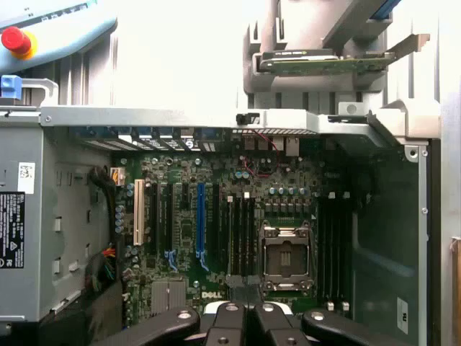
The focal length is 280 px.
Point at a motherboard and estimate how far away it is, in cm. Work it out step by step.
Pixel: (213, 225)
Edge pixels: (124, 240), (318, 224)
Size in pixels = sqrt((318 - 124)**2 + (240 - 224)**2) = 195 px
True size ~ 26.4 cm
Depth = focal length * true size / size in pixels = 280 * 26.4 / 195 = 37.9 cm
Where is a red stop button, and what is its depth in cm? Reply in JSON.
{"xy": [15, 40], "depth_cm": 34.6}
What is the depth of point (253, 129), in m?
0.249
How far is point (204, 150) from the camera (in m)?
0.365
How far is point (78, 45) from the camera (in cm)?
36.4
